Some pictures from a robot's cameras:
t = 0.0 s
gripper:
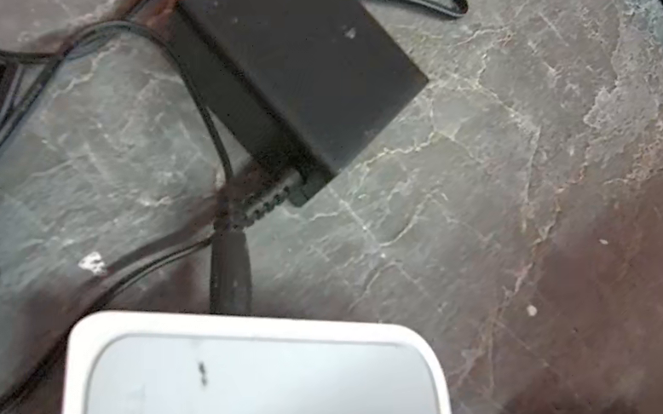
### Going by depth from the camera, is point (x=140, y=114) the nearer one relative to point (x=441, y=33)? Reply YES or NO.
YES

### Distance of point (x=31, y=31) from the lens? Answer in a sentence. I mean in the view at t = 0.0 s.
Measured from the camera, point (x=31, y=31) is 124 millimetres away.

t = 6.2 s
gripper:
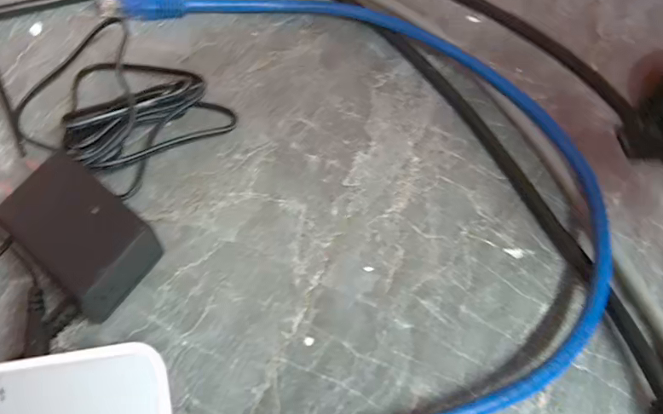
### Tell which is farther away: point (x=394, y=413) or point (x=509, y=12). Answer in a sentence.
As for point (x=394, y=413) and point (x=509, y=12), the farther away is point (x=509, y=12).

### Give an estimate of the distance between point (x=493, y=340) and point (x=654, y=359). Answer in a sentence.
The direct distance between point (x=493, y=340) and point (x=654, y=359) works out to 53 millimetres.

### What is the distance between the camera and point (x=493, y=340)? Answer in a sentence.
From the lens, point (x=493, y=340) is about 227 millimetres away.

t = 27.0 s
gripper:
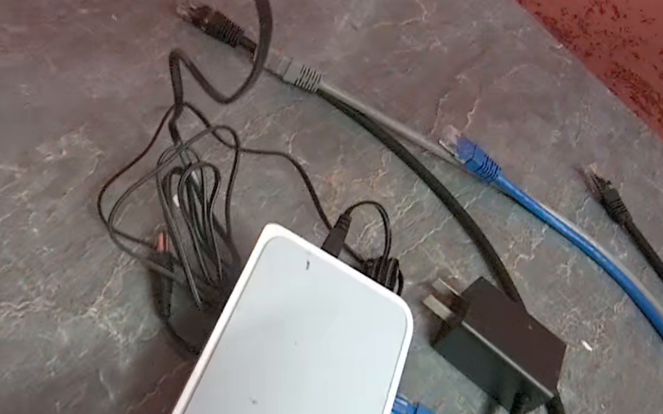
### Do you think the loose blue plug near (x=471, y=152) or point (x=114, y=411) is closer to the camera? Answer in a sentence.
The loose blue plug near (x=471, y=152) and point (x=114, y=411) differ in depth, and the closer of them is point (x=114, y=411).

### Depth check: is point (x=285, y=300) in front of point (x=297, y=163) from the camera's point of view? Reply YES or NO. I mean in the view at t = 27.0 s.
YES

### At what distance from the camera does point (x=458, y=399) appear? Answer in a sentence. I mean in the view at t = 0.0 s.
The depth of point (x=458, y=399) is 143 millimetres.

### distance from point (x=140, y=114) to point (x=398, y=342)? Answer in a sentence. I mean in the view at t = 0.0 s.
The distance from point (x=140, y=114) to point (x=398, y=342) is 74 millimetres.

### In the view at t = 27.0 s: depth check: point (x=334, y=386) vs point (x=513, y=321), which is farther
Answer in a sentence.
Of point (x=334, y=386) and point (x=513, y=321), the one farther from the camera is point (x=513, y=321).

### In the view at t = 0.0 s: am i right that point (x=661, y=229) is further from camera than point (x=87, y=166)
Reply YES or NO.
YES

